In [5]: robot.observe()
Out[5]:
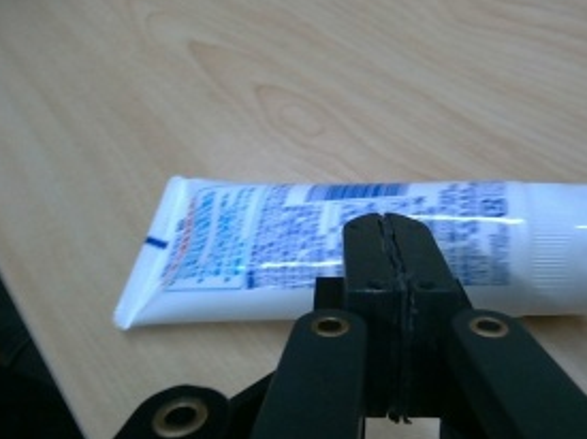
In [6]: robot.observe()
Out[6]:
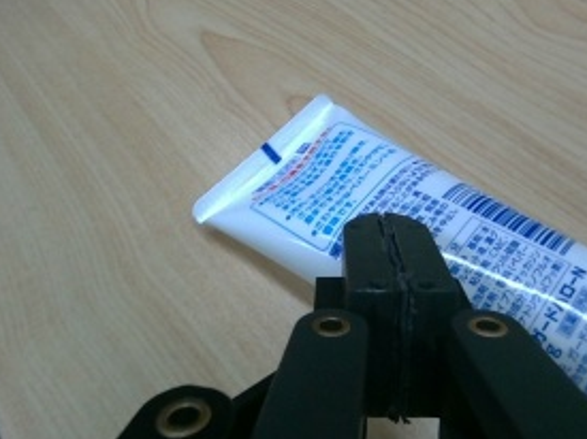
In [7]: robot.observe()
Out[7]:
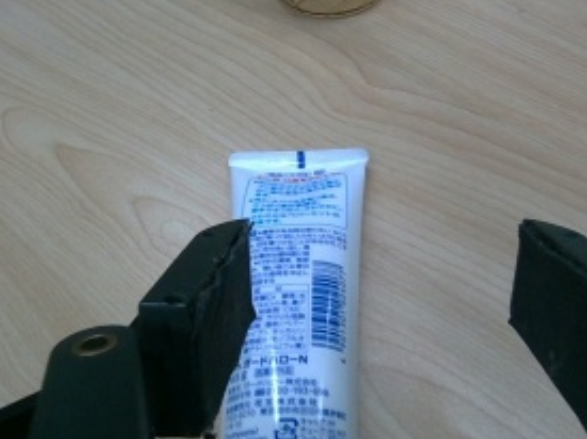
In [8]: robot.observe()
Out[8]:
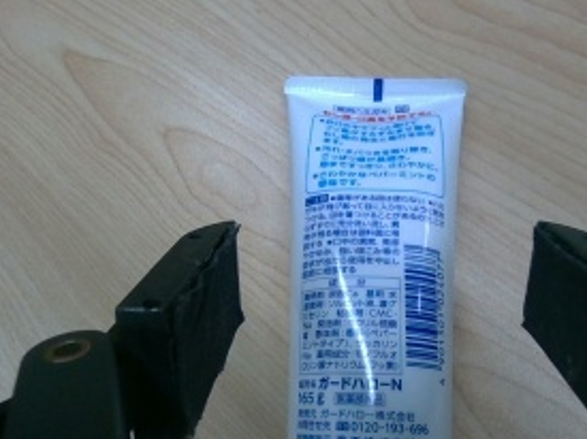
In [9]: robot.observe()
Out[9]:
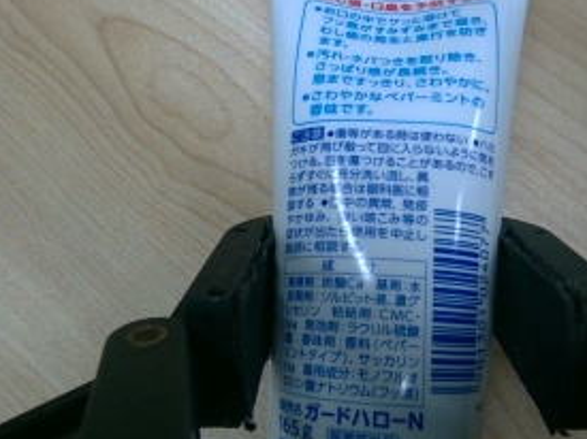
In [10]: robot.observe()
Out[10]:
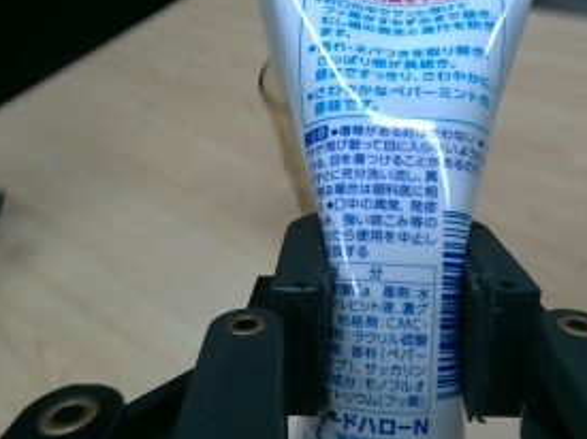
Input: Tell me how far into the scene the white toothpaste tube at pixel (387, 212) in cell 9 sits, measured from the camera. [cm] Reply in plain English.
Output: The range from the camera to the white toothpaste tube at pixel (387, 212) in cell 9 is 8.1 cm.
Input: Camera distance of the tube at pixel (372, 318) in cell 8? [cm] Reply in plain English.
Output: Measured from the camera, the tube at pixel (372, 318) in cell 8 is 11.3 cm away.
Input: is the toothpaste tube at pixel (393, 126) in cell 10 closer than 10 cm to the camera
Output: yes
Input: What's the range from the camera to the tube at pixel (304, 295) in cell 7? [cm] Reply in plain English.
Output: The tube at pixel (304, 295) in cell 7 has a depth from the camera of 15.2 cm.
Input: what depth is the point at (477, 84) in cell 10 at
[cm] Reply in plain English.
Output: The estimated depth of the point at (477, 84) in cell 10 from the camera is 8.2 cm.
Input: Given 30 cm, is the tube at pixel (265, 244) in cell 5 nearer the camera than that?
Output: yes
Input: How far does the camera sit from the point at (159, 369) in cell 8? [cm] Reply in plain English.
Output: The point at (159, 369) in cell 8 sits 7.1 cm from the camera.
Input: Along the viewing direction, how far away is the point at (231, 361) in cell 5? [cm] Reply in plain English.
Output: The range from the camera to the point at (231, 361) in cell 5 is 15.3 cm.
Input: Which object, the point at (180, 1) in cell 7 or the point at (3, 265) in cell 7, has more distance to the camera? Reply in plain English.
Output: Comparing the point at (3, 265) in cell 7 and the point at (180, 1) in cell 7, the more distant object is the point at (180, 1) in cell 7.
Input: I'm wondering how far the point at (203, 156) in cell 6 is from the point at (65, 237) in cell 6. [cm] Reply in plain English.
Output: The distance from the point at (65, 237) in cell 6 to the point at (203, 156) in cell 6 is 5.2 cm.
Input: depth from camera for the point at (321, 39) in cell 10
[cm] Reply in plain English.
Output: The estimated depth of the point at (321, 39) in cell 10 from the camera is 8.6 cm.
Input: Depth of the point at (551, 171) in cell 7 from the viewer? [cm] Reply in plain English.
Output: From the lens, the point at (551, 171) in cell 7 is about 19.6 cm away.
